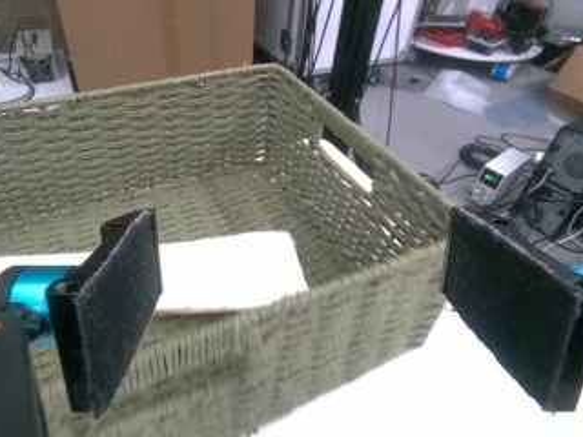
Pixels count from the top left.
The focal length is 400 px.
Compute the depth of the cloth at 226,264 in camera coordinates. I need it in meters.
0.310 m
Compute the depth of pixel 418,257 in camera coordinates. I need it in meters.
0.219 m
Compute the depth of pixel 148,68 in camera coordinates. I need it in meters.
1.478 m
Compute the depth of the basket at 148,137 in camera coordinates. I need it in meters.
0.368 m
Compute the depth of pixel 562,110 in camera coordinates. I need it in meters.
2.251 m
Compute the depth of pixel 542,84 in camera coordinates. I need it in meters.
2.487 m
